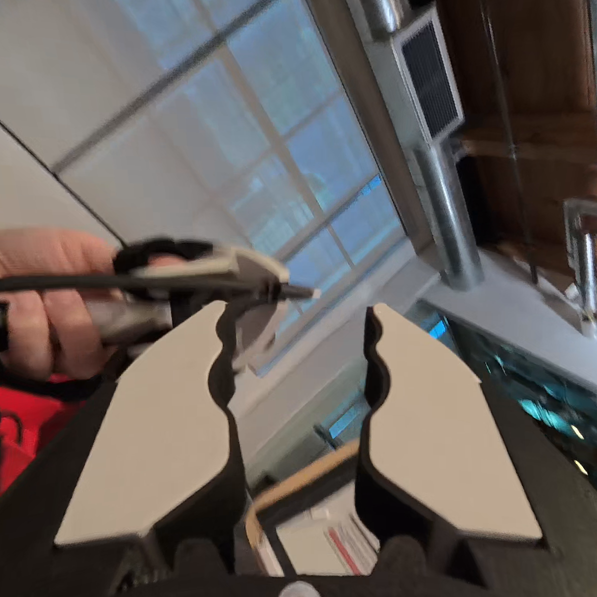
Compute the depth of pixel (x=57, y=108) in camera coordinates. About 247 cm from the camera.
How far is pixel (x=595, y=224) from where the picture was taken? About 249 cm.
What distance is pixel (x=38, y=1) from the camera at? Depth: 229 cm.
Camera distance of pixel (x=87, y=508)? Approximately 6 cm.
Estimate, in the real 3D scene, the distance from pixel (x=256, y=459) to pixel (x=38, y=1). Around 358 cm, point to point.
Pixel (x=216, y=5): less than 120 cm from camera? No.
Does pixel (x=256, y=459) fall at a range of less than 250 cm from the camera? No.
So how far away from us is pixel (x=349, y=102) in this picture? Close to 332 cm.
